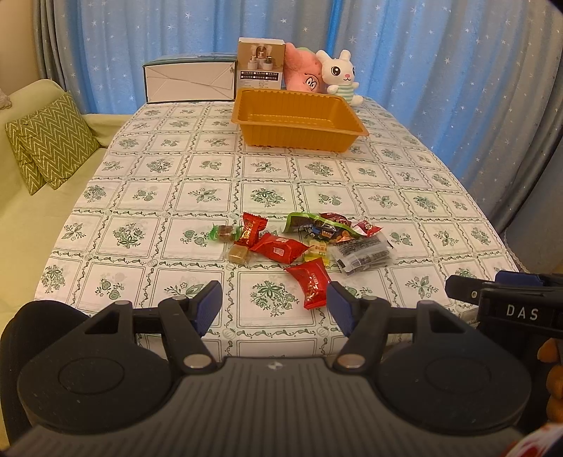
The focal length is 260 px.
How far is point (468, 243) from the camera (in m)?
0.38
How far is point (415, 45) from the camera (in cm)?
74.6
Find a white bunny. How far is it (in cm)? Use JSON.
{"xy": [339, 73], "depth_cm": 66.4}
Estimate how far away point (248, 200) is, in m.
0.41
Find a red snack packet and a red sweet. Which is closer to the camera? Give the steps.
Red snack packet: pixel (311, 275), depth ≈ 28.4 cm
Red sweet: pixel (255, 224), depth ≈ 34.3 cm
Depths: 28.4 < 34.3
Closer: red snack packet
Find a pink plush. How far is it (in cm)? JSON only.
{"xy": [302, 65], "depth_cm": 68.2}
